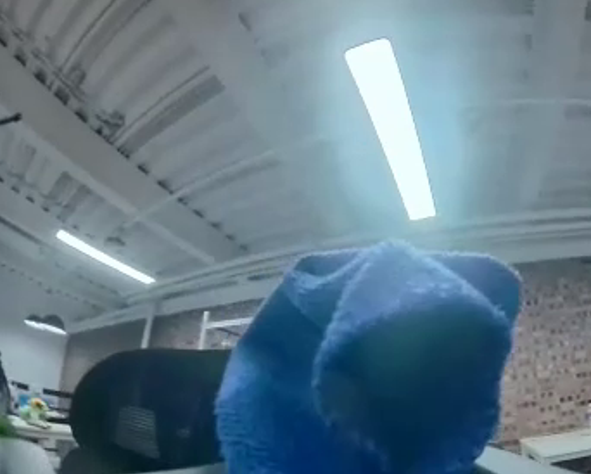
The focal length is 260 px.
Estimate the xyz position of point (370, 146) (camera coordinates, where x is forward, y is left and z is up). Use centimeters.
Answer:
(195.9, -52.4, 70.3)

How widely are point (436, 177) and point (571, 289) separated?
63.88 inches

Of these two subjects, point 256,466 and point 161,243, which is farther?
point 161,243

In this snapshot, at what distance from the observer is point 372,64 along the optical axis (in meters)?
1.017

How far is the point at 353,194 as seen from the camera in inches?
95.04

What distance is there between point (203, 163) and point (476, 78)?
7.337 feet

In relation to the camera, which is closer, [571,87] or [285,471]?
[285,471]

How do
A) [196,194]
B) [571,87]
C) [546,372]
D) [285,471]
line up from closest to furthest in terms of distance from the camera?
[285,471]
[571,87]
[546,372]
[196,194]

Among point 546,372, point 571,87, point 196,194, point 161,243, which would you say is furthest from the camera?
point 161,243

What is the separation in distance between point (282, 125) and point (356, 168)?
708 mm

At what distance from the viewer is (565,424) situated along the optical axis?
35.29 inches

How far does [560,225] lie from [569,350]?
1112mm

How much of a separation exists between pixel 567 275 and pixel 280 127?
8.737 ft

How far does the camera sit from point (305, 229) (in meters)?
3.115

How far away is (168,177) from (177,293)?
2.130m

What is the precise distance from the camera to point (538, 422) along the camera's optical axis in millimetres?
1045

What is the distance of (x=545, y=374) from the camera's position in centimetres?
120.9

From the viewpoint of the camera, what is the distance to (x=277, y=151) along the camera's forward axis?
1.807m

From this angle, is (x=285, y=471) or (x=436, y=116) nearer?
(x=285, y=471)

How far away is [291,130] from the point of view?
1.873 metres

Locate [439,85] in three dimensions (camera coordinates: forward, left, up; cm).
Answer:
(148.3, -82.4, 103.6)

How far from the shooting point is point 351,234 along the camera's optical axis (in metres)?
2.474

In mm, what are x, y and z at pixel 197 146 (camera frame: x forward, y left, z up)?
(2364, 841, 770)
